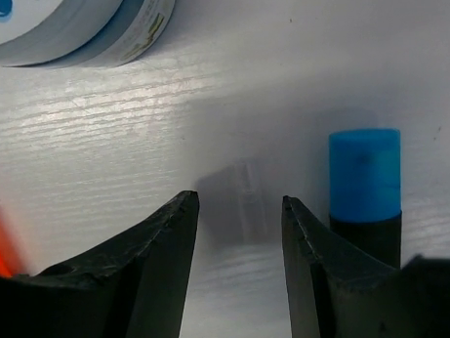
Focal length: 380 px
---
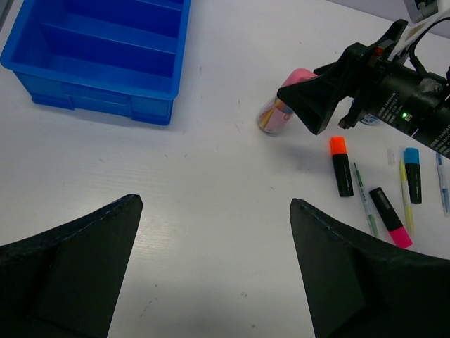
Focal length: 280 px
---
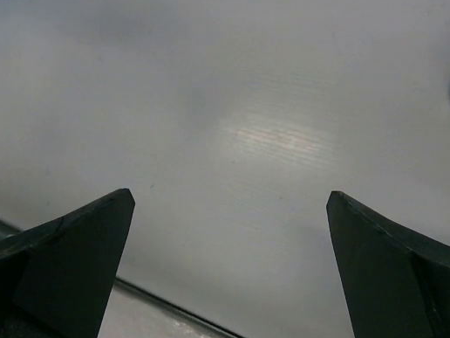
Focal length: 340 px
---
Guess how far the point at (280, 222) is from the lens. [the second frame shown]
418 mm.
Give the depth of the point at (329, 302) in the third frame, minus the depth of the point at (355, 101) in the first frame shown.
154 mm.
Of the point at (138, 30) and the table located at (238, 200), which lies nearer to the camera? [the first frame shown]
The point at (138, 30).
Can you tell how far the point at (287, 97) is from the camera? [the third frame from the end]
145 mm.
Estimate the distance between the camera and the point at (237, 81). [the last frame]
348 mm.
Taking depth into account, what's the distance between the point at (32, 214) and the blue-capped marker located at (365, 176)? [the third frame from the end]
134 mm.
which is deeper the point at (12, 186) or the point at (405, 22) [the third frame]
The point at (12, 186).
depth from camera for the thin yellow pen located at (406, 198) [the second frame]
489 mm.
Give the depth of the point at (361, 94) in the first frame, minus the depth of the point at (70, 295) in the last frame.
40 mm.
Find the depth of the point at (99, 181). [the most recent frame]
417 mm.
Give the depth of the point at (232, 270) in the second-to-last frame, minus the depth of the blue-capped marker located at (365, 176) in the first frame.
244 mm.
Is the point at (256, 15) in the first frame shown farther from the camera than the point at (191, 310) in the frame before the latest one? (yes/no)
No.
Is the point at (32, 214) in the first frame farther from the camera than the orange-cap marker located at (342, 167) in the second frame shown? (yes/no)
No.
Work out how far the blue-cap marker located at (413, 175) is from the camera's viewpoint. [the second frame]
498 mm.
